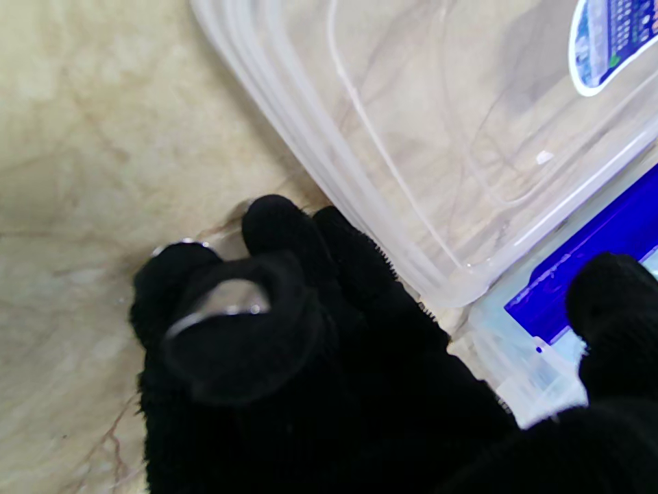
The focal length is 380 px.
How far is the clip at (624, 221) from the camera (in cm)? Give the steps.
Actual span ≈ 3.2 cm
Edge pixels: (609, 204), (652, 251)
Apparent span = √((652 − 609)² + (251 − 204)²) = 64 px
Depth = focal length × actual span ÷ apparent span = 380 × 3.2 ÷ 64 = 19.0 cm
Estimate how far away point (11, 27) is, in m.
0.063
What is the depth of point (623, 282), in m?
0.090
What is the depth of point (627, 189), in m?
0.207
